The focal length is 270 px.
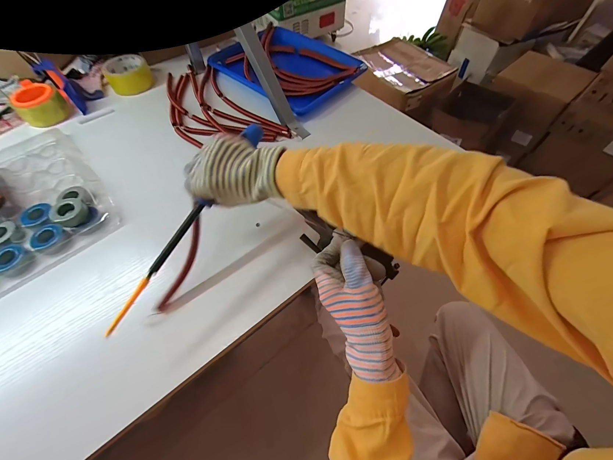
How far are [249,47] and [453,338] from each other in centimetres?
70.4

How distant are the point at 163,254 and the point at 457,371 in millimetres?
603

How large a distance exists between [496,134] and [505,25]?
0.596 m

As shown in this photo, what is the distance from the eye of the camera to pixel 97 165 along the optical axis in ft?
1.668

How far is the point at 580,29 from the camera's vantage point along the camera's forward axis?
5.211ft

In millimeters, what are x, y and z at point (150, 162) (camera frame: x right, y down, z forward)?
(-318, -139, 556)

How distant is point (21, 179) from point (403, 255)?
663 millimetres

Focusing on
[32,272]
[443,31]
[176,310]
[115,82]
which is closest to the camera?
[176,310]

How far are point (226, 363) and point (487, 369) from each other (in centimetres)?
87.9

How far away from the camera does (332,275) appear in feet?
0.950

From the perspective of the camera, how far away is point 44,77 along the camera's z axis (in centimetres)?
63.2

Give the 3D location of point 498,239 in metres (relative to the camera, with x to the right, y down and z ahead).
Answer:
(0.140, 0.007, 0.198)

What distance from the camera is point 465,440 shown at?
547 mm

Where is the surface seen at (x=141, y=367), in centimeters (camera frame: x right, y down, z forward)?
(-30.3, 25.4, 50.0)

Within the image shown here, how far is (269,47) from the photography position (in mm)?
692

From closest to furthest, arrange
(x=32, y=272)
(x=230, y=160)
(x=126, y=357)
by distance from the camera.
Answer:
(x=230, y=160)
(x=32, y=272)
(x=126, y=357)

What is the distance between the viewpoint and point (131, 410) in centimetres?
47.5

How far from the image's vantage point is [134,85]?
646 millimetres

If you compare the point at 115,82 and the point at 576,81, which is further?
the point at 576,81

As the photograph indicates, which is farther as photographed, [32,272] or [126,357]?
[126,357]

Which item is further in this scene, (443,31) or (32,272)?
(443,31)

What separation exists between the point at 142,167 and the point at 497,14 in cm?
183.3

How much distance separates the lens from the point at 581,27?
5.212ft
